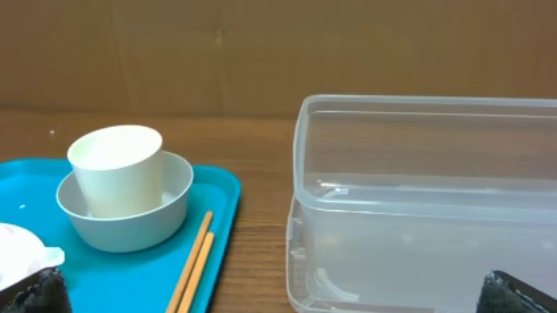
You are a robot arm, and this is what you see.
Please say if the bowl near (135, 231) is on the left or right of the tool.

left

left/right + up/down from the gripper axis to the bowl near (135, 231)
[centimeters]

left 11.2 centimetres; down 14.6 centimetres

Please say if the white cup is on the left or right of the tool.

left

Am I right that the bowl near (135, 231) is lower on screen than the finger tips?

no

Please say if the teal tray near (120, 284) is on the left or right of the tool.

left

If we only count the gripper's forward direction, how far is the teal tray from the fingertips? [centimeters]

roughly 18.8 centimetres

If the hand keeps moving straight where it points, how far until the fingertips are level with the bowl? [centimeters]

roughly 21.3 centimetres

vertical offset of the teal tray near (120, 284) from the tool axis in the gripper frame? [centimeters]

down 17.9 centimetres

